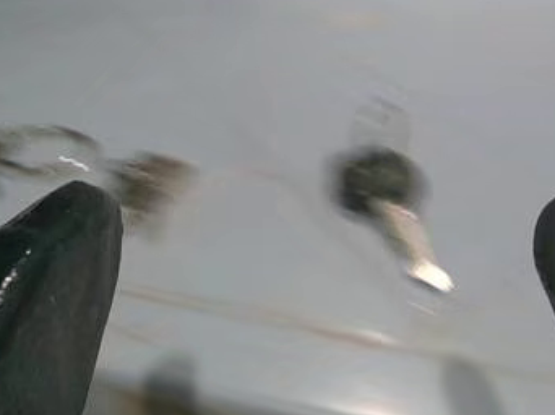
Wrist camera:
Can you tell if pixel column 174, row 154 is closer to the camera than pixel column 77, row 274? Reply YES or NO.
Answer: NO
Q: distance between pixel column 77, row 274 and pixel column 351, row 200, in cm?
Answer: about 19.8 centimeters
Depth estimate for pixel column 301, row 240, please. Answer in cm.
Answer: about 24.9 centimeters
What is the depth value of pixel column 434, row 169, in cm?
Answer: about 30.0 centimeters
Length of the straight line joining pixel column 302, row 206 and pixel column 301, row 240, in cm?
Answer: about 2.4 centimeters
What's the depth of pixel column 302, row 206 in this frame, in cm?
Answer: about 26.9 centimeters
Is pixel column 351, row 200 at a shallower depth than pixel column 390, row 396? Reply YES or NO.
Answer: NO
